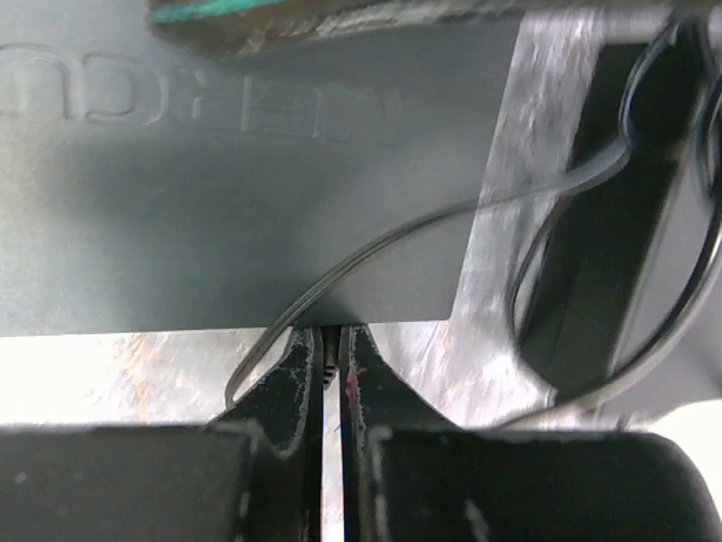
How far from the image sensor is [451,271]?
5.36 inches

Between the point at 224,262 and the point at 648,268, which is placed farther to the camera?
the point at 648,268

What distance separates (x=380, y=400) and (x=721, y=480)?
8.70 inches

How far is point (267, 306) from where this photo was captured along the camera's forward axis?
0.399 ft

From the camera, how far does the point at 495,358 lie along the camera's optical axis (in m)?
0.190

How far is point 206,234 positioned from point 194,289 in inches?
0.51

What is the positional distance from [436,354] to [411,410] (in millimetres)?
95

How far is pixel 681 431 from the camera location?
22.7cm

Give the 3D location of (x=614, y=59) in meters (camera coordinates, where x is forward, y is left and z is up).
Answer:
(0.148, -0.070, 0.058)

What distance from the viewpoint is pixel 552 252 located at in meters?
0.174

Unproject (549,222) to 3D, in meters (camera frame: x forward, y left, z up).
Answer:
(0.172, -0.060, 0.016)

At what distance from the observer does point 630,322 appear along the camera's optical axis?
14.7 centimetres

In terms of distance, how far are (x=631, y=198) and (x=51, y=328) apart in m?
0.142

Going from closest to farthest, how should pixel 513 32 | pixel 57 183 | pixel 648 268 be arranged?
pixel 57 183
pixel 513 32
pixel 648 268

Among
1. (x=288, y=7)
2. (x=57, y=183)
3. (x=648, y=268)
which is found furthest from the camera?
(x=648, y=268)

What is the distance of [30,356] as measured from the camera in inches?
5.22

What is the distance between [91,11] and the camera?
0.084 meters

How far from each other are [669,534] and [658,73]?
130 mm

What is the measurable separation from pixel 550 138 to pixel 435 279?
6.1cm

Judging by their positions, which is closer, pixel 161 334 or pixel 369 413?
pixel 369 413

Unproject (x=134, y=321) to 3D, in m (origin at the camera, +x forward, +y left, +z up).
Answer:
(0.111, 0.048, -0.011)

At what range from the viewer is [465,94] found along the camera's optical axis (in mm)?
117

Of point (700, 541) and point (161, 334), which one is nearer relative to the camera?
point (700, 541)
